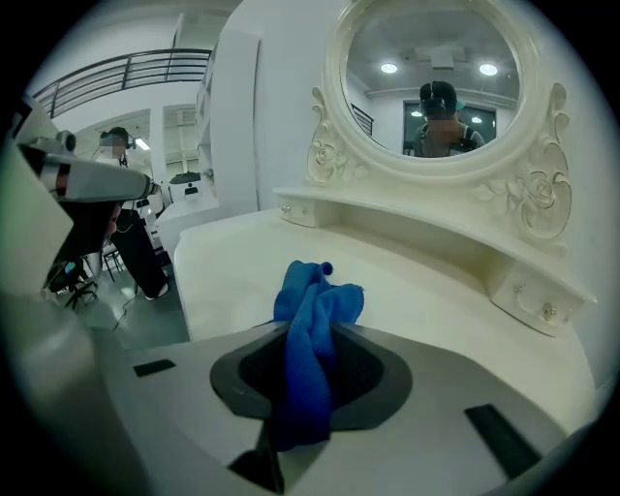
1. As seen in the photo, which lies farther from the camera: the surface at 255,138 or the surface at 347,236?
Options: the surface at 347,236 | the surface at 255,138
the surface at 255,138
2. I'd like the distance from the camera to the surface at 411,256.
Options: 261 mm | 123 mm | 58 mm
261 mm
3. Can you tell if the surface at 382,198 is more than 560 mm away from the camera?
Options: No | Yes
No
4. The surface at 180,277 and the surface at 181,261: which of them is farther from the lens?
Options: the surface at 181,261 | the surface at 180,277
the surface at 181,261
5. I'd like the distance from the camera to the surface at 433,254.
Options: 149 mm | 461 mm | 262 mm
262 mm
